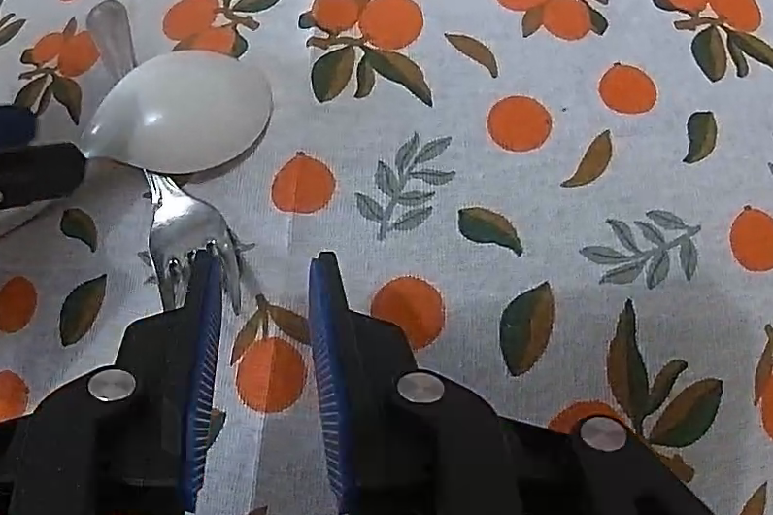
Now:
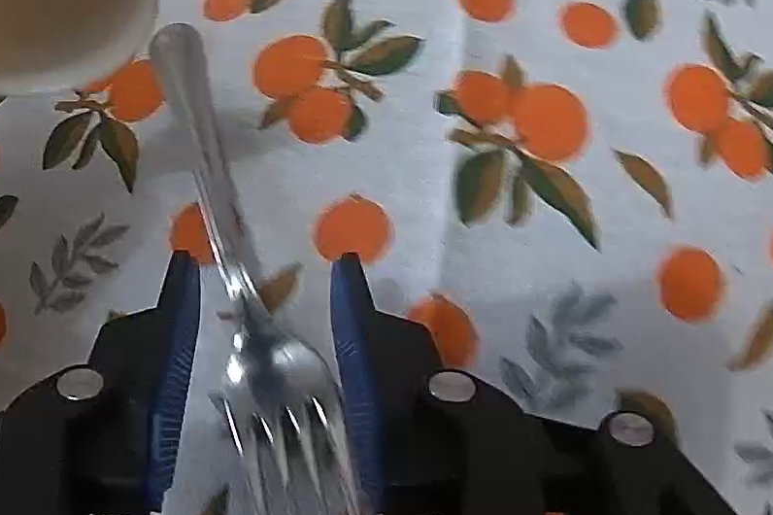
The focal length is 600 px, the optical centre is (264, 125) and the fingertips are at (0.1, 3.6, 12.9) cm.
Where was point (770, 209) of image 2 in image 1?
[595, 60]
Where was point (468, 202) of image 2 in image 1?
[324, 87]
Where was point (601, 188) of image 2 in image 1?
[434, 63]
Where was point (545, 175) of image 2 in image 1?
[386, 59]
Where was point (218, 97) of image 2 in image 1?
[138, 47]
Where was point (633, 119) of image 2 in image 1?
[463, 9]
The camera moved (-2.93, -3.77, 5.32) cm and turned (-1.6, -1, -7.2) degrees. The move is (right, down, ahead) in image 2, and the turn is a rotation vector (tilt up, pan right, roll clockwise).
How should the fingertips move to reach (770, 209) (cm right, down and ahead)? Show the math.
Same point in image 1: (595, 60)
Lens distortion: too large to triangulate
Depth ≈ 12.9 cm
Right of the camera ≈ 15.0 cm
Down from the camera ≈ 2.5 cm
Offset = (right, down, depth) - fingertips = (15.0, 2.5, 12.9) - (0.1, 3.6, 12.9) = (14.9, -1.1, 0.0) cm
Between the fingers? no
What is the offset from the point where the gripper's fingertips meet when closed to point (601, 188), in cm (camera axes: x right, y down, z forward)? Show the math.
Same point in image 1: (434, 63)
Lens distortion: too large to triangulate
Depth ≈ 14.9 cm
Right of the camera ≈ 9.5 cm
Down from the camera ≈ 1.8 cm
Offset = (right, down, depth) - fingertips = (9.5, 1.8, 14.9) - (0.1, 3.6, 12.9) = (9.4, -1.8, 2.0) cm
Between the fingers? no
